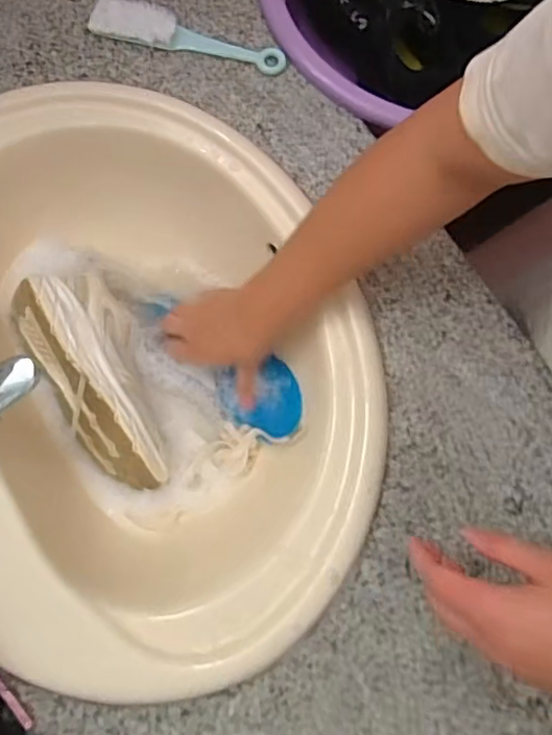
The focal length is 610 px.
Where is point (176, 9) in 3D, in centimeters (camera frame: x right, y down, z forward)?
(-10.3, -38.0, 56.6)

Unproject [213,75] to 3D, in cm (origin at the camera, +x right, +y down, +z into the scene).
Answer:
(-6.3, -30.0, 56.7)

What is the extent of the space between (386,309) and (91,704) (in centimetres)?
39.4

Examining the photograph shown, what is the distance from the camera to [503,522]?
0.566 metres

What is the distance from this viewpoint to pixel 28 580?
0.510m

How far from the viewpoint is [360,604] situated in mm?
551

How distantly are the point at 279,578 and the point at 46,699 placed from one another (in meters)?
0.201

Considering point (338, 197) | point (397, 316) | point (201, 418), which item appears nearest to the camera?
point (338, 197)

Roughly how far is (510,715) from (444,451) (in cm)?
18.5

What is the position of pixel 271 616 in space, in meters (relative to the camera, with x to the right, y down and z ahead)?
(-0.011, 0.177, 0.532)

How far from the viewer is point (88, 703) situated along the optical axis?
0.526m

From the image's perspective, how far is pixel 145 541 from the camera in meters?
0.611

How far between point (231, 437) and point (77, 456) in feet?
0.513

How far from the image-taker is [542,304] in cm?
61.2

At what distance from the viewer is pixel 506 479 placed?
22.46 inches

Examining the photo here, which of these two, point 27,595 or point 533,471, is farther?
point 533,471

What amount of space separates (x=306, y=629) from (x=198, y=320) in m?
0.277

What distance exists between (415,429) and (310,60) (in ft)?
1.169

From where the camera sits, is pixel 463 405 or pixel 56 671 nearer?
pixel 56 671

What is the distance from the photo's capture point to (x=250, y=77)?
572 millimetres

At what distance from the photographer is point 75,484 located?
618 millimetres

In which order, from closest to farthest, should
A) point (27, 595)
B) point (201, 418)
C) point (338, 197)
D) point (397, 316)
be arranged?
point (338, 197), point (27, 595), point (397, 316), point (201, 418)

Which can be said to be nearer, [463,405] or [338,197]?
[338,197]
